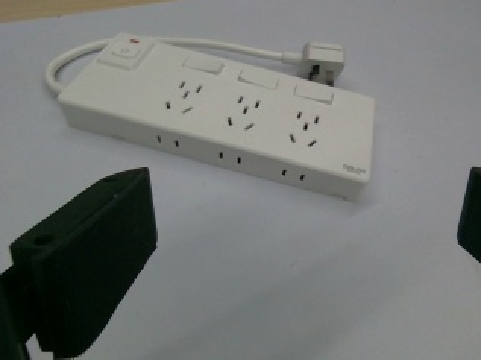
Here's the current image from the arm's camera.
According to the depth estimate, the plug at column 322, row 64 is 27.6 centimetres from the camera.
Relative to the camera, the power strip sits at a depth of 22.9 centimetres.
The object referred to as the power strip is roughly 21.0 centimetres long.
